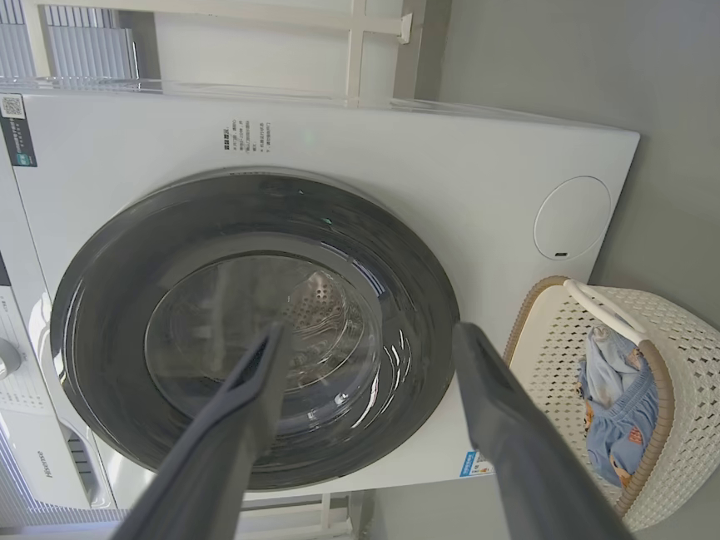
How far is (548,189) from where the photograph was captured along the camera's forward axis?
467 millimetres

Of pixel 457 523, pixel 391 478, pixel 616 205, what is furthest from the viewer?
pixel 457 523

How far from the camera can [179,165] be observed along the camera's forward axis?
384 mm

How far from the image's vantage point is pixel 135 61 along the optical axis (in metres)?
1.03

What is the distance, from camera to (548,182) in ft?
1.52

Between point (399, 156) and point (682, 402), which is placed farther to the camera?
point (399, 156)

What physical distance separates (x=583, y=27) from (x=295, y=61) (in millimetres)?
746

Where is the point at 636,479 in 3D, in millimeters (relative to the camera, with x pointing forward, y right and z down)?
(337, 227, 173)

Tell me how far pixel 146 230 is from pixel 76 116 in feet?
0.37

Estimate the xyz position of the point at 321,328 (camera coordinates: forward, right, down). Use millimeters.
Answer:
(548, -51, 77)

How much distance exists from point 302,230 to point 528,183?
256 mm

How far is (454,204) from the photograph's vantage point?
453 millimetres

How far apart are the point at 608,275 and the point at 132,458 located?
643 millimetres

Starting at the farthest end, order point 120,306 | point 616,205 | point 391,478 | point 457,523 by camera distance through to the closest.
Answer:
1. point 457,523
2. point 391,478
3. point 616,205
4. point 120,306

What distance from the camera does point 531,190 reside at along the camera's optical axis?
463 millimetres

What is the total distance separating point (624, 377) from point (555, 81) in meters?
0.47

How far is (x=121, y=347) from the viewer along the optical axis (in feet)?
1.48

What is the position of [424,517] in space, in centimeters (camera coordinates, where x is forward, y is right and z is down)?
(120.5, 18.6, 72.3)

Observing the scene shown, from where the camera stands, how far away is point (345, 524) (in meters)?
1.92

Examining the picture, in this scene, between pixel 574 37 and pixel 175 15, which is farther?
pixel 175 15

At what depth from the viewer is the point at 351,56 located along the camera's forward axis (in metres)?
1.07

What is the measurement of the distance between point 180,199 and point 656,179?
50.6 centimetres

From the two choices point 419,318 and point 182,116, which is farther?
point 419,318
